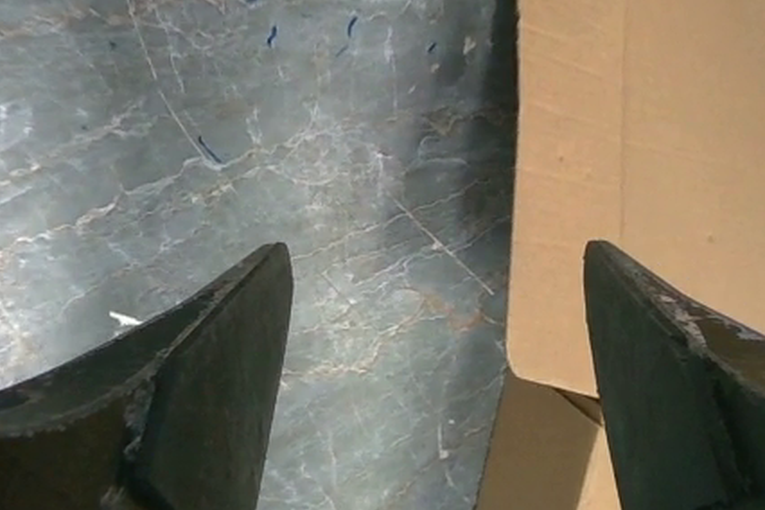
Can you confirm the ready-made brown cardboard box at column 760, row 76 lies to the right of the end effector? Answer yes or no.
yes
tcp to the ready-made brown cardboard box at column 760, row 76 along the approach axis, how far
roughly 15.2 cm
